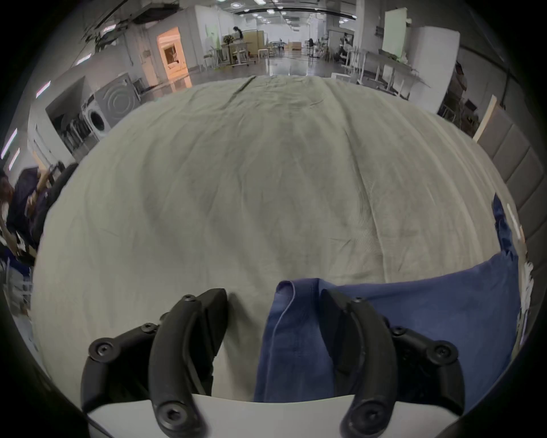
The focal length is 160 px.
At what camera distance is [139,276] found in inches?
4.02

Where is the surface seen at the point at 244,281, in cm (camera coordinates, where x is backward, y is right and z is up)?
(-10.3, -2.0, -4.1)

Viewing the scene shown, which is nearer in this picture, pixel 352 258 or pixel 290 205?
pixel 352 258

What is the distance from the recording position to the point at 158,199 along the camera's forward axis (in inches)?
5.54

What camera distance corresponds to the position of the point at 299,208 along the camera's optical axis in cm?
12.7

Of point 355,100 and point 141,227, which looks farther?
point 355,100

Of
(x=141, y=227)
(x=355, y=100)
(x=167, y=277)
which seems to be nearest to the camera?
(x=167, y=277)

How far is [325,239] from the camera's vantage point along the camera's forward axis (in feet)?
0.37

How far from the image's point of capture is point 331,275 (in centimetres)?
10.0

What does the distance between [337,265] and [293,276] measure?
0.03m

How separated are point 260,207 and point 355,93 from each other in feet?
1.38

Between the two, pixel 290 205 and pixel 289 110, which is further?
pixel 289 110

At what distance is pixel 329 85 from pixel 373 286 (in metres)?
0.48

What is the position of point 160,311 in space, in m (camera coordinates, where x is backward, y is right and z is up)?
(-0.090, -0.085, -0.069)

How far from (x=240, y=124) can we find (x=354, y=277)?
22.8cm

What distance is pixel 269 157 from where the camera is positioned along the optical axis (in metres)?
0.16

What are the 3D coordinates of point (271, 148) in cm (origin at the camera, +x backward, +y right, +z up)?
(-16.8, -0.3, 7.8)

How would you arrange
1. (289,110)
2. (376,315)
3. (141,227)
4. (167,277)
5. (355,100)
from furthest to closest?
(355,100), (289,110), (141,227), (167,277), (376,315)

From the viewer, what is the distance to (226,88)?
334 millimetres

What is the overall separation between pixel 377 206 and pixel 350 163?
0.187 feet

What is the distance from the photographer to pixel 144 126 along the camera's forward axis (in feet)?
0.88

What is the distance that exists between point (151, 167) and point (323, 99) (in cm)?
32.4

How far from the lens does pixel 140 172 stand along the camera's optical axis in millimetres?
170
